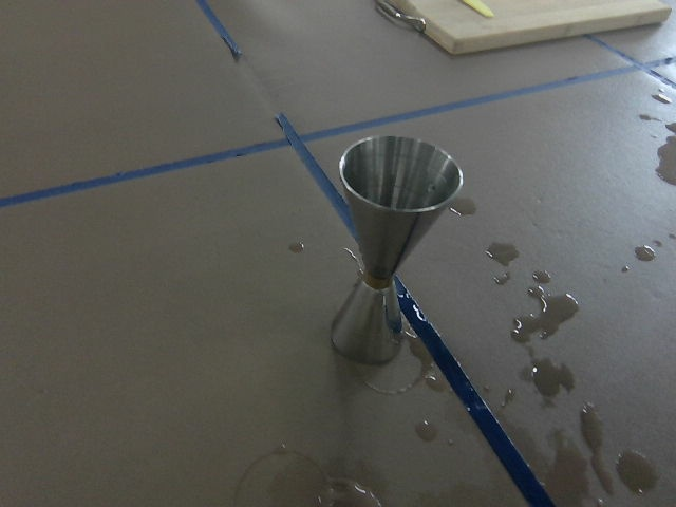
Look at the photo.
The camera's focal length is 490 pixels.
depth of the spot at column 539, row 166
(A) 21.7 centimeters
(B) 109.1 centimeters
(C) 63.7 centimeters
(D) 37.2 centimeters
(D) 37.2 centimeters
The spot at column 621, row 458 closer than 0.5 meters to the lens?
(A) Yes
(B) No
(A) Yes
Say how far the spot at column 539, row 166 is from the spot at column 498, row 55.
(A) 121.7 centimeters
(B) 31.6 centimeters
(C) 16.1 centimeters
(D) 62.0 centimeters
(C) 16.1 centimeters
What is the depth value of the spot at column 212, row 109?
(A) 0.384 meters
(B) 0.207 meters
(A) 0.384 meters
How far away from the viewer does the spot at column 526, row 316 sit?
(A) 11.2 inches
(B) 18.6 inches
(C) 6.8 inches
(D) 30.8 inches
(A) 11.2 inches
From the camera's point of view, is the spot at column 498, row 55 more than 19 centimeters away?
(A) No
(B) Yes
(B) Yes
